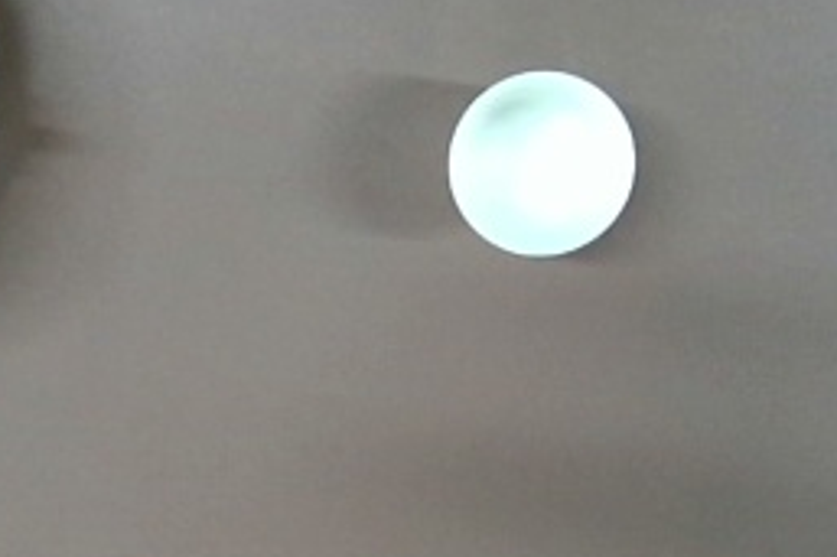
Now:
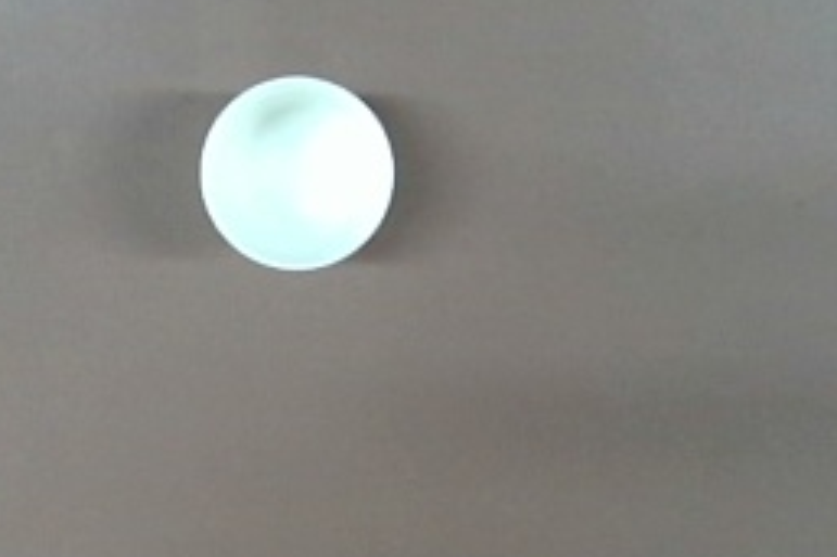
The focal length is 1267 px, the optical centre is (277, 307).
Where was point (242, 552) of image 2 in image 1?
[416, 526]
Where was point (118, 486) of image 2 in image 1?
[305, 449]
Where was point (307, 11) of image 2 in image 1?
[550, 13]
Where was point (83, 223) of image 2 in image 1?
[307, 192]
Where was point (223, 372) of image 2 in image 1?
[421, 351]
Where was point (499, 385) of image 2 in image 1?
[687, 394]
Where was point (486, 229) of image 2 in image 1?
[694, 242]
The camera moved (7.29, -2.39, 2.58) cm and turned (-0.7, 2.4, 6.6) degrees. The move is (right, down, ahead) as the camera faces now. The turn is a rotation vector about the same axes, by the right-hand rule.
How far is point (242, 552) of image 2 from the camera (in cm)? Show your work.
Same point in image 1: (416, 526)
Lens distortion: small
Corrected for the turn = (416, 526) rotated by (0.7, -2.4, -6.6) degrees = (386, 495)
Parallax in x = 386 - 242 = 144 px
Pixels from centre = 386 - 277 = 109 px
Depth = (focal length * move right - pixels from centre * move ahead) / parallax = (1267 * 7.29 - 109 * 2.58) / 144 = (9236.43 - 281.22) / 144 = 8955.21 / 144 = 62.2 cm
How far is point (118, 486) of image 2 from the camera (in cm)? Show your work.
Same point in image 1: (305, 449)
Lens distortion: small
Corrected for the turn = (305, 449) rotated by (0.7, -2.4, -6.6) degrees = (267, 432)
Parallax in x = 267 - 118 = 149 px
Pixels from centre = 267 - 277 = -10 px
Depth = (focal length * move right - pixels from centre * move ahead) / parallax = (1267 * 7.29 - (-10) * 2.58) / 149 = (9236.43 - (-25.8)) / 149 = 9262.23 / 149 = 62.2 cm
